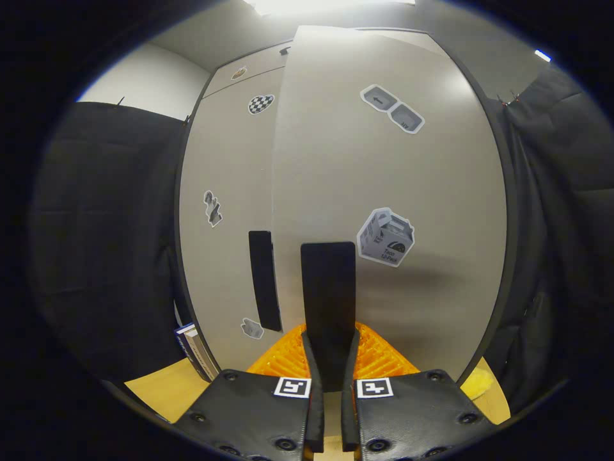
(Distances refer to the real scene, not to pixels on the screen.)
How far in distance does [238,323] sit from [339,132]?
0.34 metres

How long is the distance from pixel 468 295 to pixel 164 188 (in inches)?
51.13

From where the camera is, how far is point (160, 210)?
36.32 inches

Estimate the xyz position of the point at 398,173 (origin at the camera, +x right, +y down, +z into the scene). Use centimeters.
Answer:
(9.2, -6.7, 18.6)

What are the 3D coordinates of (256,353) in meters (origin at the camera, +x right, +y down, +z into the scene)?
(-0.096, 0.235, 0.286)

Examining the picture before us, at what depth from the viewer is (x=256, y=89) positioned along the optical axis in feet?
0.87

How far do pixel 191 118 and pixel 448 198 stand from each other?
491mm

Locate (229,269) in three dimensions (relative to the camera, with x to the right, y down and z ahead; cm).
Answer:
(-11.6, 6.5, 28.4)

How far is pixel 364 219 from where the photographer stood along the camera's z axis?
0.20m

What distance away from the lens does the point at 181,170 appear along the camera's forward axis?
0.33m

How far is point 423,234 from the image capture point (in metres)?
0.18

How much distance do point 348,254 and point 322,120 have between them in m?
0.19

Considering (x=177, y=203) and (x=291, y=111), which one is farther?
(x=177, y=203)

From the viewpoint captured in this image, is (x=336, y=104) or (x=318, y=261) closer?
(x=318, y=261)

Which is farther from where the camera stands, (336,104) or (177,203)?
(177,203)

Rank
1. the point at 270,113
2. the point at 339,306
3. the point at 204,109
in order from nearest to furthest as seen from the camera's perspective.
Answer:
the point at 339,306
the point at 270,113
the point at 204,109

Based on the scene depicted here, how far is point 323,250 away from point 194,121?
419mm

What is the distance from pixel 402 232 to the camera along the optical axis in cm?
18.7

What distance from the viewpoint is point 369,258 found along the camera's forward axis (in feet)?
0.65

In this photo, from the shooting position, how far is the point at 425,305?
0.18 meters

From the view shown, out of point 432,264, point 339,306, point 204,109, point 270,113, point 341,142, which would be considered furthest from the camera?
point 204,109

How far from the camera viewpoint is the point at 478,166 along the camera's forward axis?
0.15 meters

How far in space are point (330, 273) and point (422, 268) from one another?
4.66 inches
